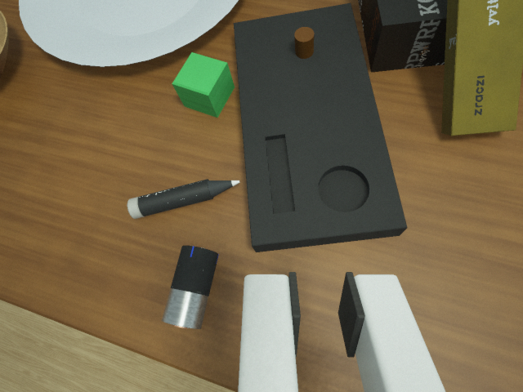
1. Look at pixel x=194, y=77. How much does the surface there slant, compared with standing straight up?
About 90°
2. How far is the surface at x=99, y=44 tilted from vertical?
About 70°
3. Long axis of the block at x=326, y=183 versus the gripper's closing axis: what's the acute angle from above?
About 85°
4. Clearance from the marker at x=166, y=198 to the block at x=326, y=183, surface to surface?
About 0.3 in
